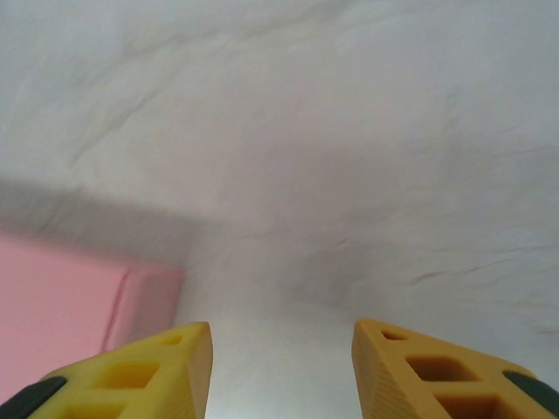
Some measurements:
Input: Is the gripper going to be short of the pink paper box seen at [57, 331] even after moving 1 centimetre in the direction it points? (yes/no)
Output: yes
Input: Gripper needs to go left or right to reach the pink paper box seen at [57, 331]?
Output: left
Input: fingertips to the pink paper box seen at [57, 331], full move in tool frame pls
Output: left 0.087 m, down 0.029 m, forward 0.030 m
